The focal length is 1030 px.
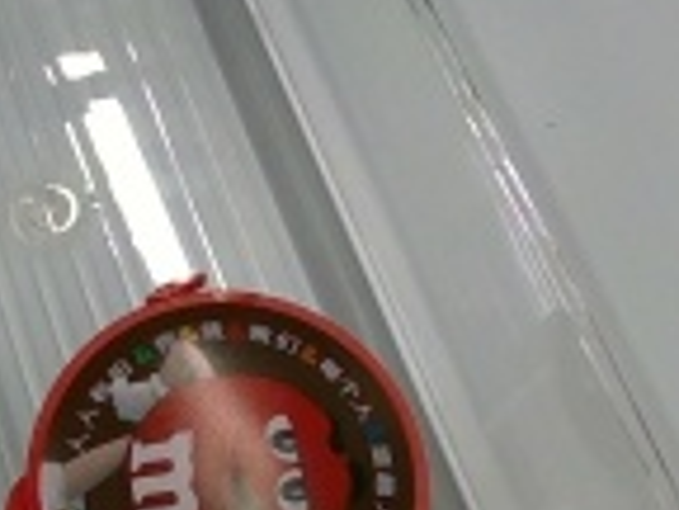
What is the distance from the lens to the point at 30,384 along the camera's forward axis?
0.234m

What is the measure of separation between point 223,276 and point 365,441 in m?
0.102

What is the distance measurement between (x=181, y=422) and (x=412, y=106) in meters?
0.156

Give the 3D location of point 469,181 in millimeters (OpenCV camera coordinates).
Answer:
(33, -19, 285)

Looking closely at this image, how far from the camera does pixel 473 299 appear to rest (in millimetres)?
269

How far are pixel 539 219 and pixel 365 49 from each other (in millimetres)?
68

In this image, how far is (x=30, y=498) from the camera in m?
0.152

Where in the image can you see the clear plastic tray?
[521, 365]

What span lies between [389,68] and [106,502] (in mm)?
176

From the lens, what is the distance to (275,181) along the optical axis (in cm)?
27.2

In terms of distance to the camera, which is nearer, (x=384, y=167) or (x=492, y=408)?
(x=492, y=408)

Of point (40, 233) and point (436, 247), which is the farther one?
point (436, 247)

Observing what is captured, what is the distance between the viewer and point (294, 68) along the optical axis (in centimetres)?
28.9

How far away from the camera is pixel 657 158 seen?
0.988ft

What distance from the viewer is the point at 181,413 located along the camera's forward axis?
0.159 metres

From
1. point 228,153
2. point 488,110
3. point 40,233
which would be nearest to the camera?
point 40,233

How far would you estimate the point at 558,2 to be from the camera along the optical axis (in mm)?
319

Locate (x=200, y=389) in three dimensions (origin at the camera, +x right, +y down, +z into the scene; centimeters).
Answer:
(-2.2, 2.1, 16.1)
